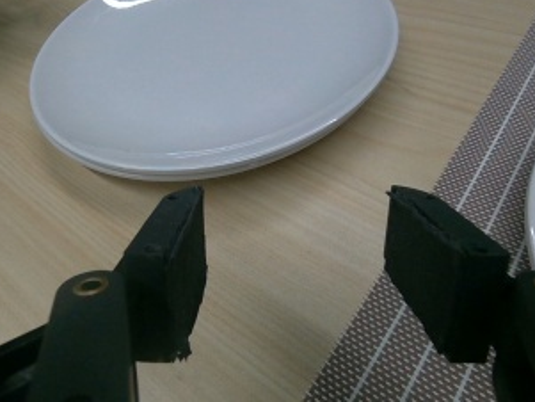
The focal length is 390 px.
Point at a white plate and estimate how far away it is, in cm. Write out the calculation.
Position in the image: (201, 70)
Endpoints: (32, 77), (383, 77)
Apparent size = 383 - 32 = 351 px
Real size ≈ 18.5 cm
Distance from the camera = focal length * real size / apparent size = 390 * 18.5 / 351 = 20.6 cm
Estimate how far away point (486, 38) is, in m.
0.221
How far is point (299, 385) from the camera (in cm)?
12.6
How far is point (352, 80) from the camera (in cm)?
19.2
